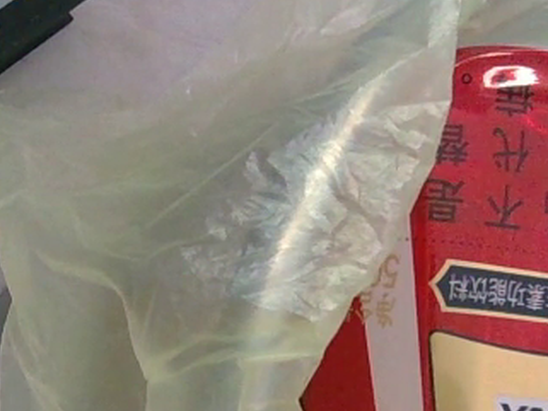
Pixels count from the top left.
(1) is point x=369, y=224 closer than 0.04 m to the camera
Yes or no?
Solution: No
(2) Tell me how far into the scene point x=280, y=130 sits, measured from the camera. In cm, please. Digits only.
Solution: 9
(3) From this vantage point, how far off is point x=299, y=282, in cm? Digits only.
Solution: 8
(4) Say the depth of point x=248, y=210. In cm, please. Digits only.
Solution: 8
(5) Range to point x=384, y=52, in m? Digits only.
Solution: 0.10
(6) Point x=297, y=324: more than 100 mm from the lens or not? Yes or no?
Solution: No
